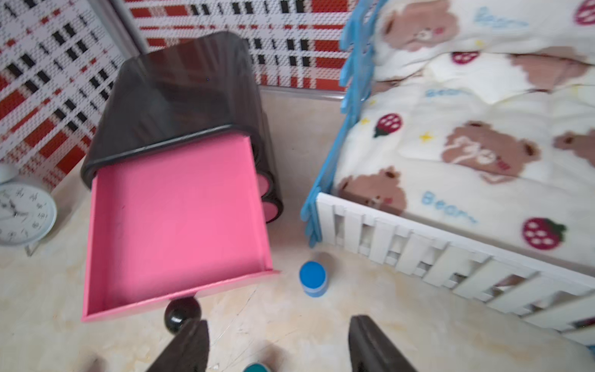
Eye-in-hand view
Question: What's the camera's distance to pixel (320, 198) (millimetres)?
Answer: 283 millimetres

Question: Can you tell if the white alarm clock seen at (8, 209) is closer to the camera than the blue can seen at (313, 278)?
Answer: no

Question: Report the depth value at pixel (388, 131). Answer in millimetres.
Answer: 333 millimetres

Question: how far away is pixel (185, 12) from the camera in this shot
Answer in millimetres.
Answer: 568 millimetres

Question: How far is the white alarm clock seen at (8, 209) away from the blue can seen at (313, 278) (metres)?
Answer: 0.495 metres

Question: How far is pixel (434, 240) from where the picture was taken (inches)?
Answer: 9.8 inches

